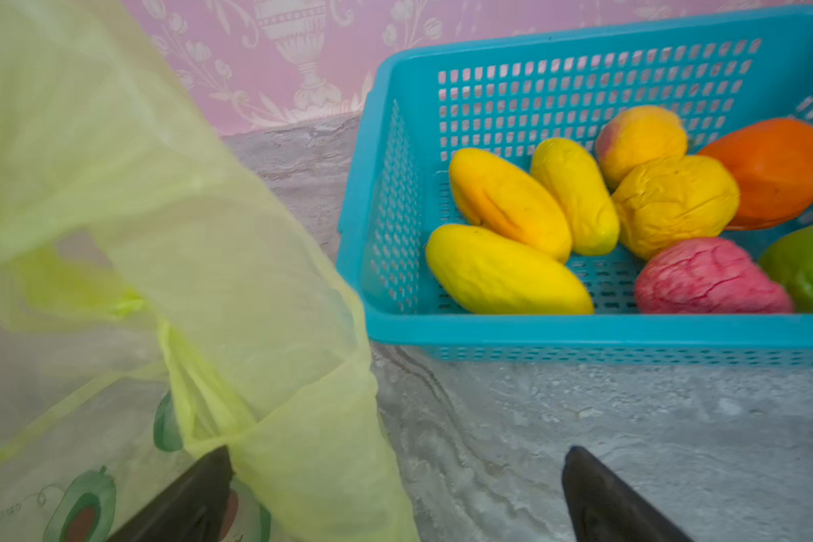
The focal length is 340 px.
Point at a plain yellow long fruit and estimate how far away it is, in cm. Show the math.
Pixel: (564, 169)
Edges: (560, 206), (603, 181)
Apparent span = √((603 - 560)² + (206 - 181)²) = 50 px
True span ≈ 3.7 cm
Depth = focal length × true span / apparent span = 340 × 3.7 / 50 = 25.2 cm
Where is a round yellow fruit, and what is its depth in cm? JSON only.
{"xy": [676, 198], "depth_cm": 22.8}
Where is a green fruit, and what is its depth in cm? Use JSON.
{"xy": [80, 525], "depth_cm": 22.0}
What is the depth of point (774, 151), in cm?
22.7
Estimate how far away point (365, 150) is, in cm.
23.2
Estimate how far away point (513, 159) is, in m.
0.352
